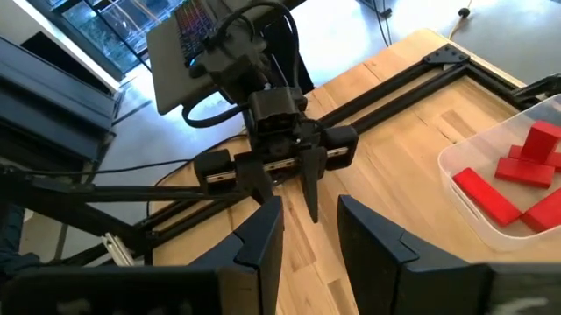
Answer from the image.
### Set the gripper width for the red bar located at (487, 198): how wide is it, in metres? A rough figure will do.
0.03 m

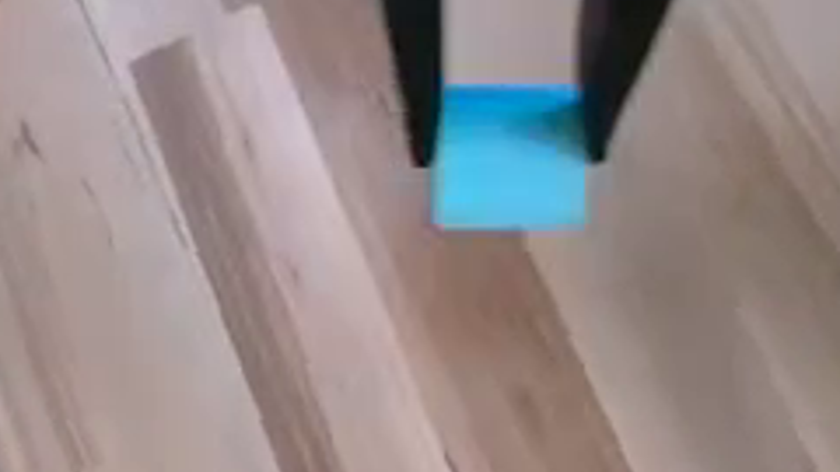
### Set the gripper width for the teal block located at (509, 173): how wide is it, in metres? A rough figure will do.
0.03 m

